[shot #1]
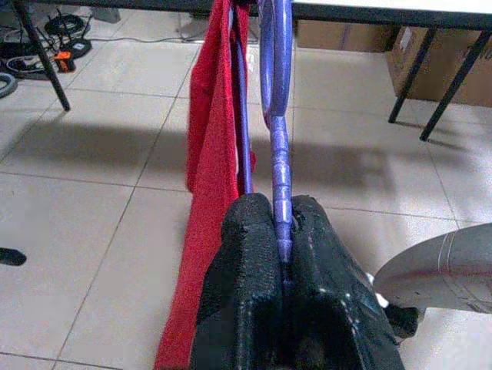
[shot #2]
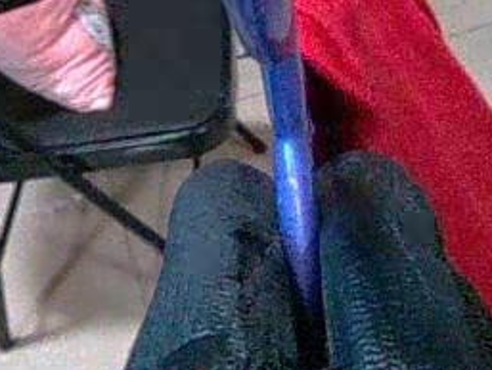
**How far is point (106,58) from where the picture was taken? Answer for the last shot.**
approx. 98.9 cm

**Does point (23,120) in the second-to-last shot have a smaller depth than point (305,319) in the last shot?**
no

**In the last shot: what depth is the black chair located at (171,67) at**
approx. 101.1 cm

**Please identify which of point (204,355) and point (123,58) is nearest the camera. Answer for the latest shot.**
point (204,355)

